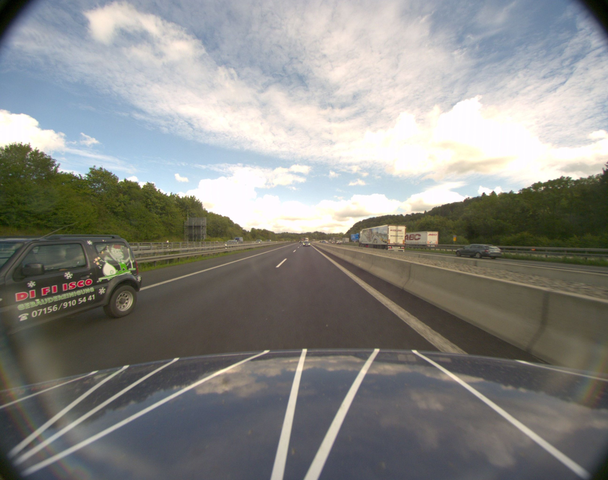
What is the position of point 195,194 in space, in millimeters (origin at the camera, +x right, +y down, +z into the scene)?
(-33152, -14320, 64496)

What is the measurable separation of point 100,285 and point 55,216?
135 ft

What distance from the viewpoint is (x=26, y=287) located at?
3032 mm

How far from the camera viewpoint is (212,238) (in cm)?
7028

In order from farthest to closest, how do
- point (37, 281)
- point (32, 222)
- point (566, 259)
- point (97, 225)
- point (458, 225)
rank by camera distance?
point (458, 225)
point (97, 225)
point (32, 222)
point (566, 259)
point (37, 281)

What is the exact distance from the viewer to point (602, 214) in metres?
44.9

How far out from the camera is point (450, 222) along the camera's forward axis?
194 feet

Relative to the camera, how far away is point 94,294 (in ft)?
13.0

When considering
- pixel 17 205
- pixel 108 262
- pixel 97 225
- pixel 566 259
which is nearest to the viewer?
pixel 108 262

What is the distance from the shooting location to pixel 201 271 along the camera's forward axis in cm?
1242

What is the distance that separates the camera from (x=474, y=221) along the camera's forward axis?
71.8m

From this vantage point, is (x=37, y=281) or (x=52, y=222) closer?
(x=37, y=281)

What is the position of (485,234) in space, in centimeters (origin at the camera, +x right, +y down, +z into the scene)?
(5638, -239, 6670)

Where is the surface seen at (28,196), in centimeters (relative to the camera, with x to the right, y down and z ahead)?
(-3227, -528, 2487)

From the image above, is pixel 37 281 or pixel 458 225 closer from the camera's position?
pixel 37 281

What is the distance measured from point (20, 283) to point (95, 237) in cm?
3840

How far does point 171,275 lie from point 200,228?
5027 centimetres

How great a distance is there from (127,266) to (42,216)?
35.2 m

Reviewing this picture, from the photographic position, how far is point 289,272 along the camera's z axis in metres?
11.3

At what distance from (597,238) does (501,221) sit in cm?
1902

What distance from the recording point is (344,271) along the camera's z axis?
11.0 meters

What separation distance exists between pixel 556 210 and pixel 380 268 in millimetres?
83508

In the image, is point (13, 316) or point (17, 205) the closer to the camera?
point (13, 316)
